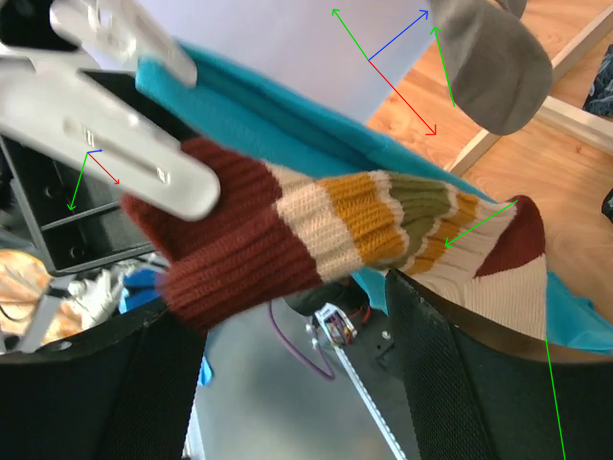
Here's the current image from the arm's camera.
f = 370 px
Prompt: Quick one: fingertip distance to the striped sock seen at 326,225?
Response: 4.0 centimetres

